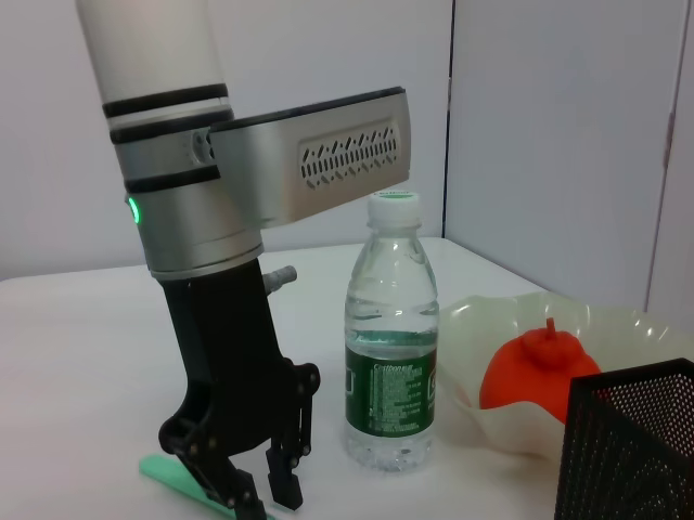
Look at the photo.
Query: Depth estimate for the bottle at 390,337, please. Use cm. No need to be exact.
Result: 39 cm.
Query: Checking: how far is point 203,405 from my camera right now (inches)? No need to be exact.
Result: 13 in.
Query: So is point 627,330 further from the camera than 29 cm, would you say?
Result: Yep.
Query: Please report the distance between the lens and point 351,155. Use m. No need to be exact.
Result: 0.29 m.
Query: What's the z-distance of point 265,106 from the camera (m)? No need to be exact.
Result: 0.84 m.
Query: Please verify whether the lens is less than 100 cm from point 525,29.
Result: Yep.
